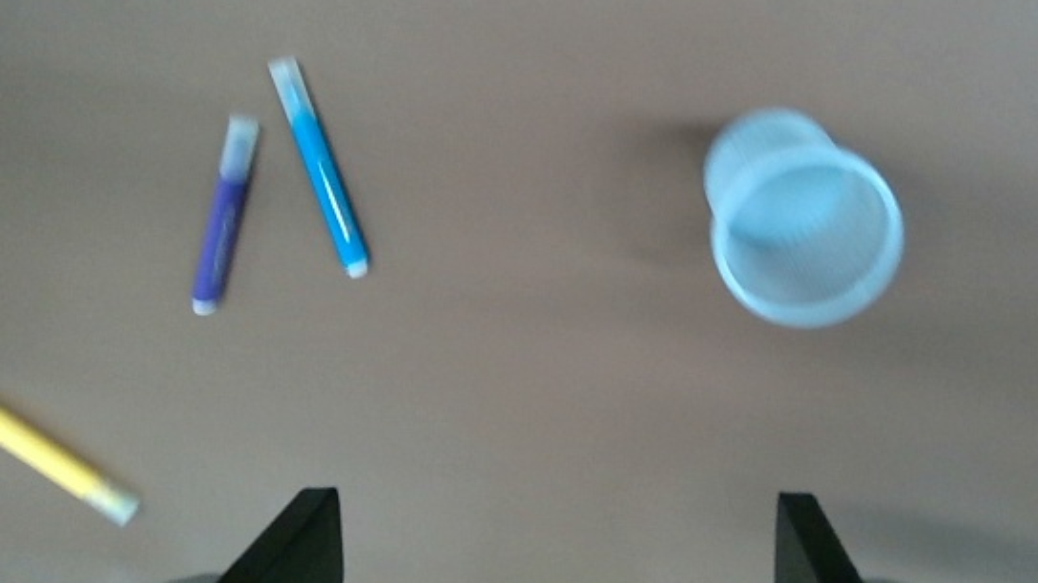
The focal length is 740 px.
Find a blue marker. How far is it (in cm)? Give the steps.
Position in the image: (287, 75)
Opposite edges: (280, 60), (361, 277)
Size in the image = sqrt((361 - 280)**2 + (277 - 60)**2) = 232 px
Actual size ~ 13.8 cm
Depth = focal length * actual size / size in the image = 740 * 13.8 / 232 = 44.0 cm
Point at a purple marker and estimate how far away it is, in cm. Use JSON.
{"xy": [243, 129], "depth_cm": 43.6}
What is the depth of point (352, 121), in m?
0.439
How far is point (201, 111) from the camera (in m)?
0.437
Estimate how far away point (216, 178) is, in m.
0.453
